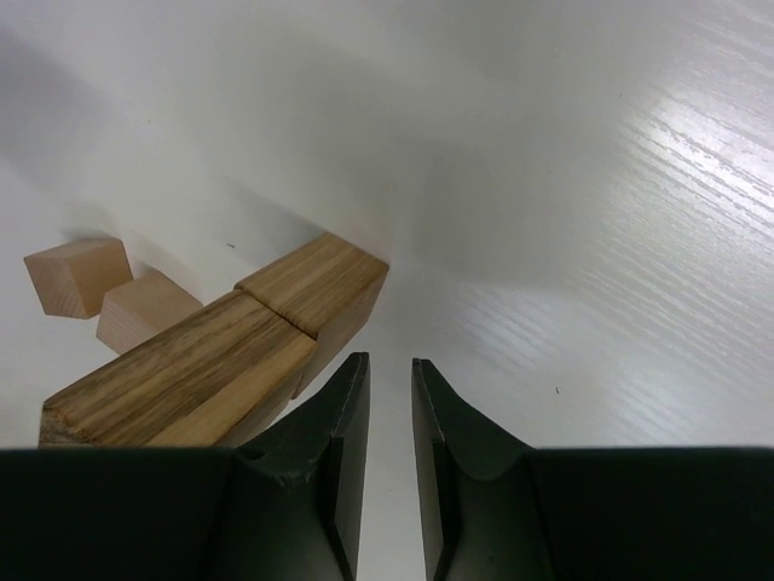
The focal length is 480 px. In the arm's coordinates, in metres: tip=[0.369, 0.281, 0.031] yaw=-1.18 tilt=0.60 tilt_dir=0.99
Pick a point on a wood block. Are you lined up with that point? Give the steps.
Wood block: at (70, 275)
Going straight down, the gripper lands at: (427, 313)
Error right in the picture ≈ -0.158 m
Error up in the picture ≈ 0.006 m
Picture right, in the arm's axes = (cos(yaw), sin(yaw)) = (cos(-1.18), sin(-1.18)) = (0.381, -0.925)
Picture up, in the arm's axes = (-sin(yaw), cos(yaw)) = (0.925, 0.381)
Move = error right · picture right + error up · picture up = -0.158 · (0.381, -0.925) + 0.006 · (0.925, 0.381) = (-0.055, 0.148) m
Goal = tip + move = (0.369, 0.281) + (-0.055, 0.148) = (0.314, 0.429) m
Length of the move = √((-0.055)² + 0.148²) = 0.158 m
Lined up (within 0.02 m)? 0.158 ≥ 0.02, so no
